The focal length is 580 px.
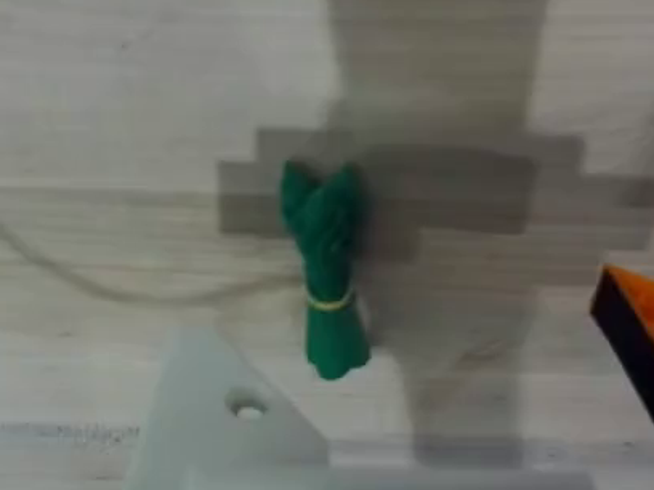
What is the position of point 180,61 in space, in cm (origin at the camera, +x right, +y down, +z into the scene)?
(-5.4, -6.7, 21.5)

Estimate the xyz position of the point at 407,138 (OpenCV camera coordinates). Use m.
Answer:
(0.031, -0.041, 0.228)

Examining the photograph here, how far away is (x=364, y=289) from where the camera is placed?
26.2 cm

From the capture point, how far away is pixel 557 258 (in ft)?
0.83

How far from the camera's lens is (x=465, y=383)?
289 millimetres

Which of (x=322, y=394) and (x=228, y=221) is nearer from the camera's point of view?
(x=228, y=221)

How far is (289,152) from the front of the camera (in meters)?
0.23

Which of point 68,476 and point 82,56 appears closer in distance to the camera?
point 82,56

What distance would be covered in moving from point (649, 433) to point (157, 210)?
0.27 metres

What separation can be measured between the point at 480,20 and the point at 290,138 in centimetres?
8.0

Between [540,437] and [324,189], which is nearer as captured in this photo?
[324,189]

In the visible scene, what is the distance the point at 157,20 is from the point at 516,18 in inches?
4.98

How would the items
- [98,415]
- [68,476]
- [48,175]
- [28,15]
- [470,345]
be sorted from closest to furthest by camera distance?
[28,15], [48,175], [470,345], [98,415], [68,476]

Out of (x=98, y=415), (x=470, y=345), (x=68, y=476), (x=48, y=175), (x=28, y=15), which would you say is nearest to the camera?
(x=28, y=15)

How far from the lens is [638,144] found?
229 millimetres

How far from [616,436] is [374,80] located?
228 mm

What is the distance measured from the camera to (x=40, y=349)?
0.28 metres

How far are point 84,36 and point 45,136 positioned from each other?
0.04m

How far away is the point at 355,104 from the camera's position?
222 mm

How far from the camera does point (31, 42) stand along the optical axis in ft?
0.70

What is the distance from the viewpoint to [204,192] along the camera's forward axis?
0.24 metres

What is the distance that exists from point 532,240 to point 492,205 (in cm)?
2.5

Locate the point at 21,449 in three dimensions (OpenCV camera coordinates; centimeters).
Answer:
(-16.8, 11.2, 31.6)
